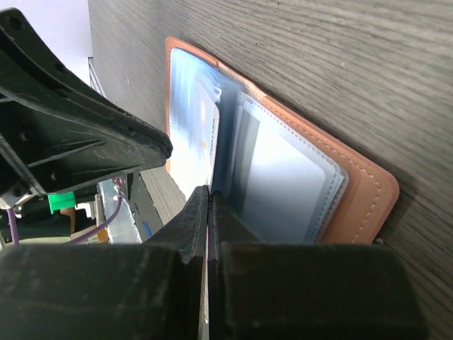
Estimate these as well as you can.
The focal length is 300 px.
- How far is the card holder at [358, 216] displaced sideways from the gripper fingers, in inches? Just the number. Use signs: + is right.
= 1.8
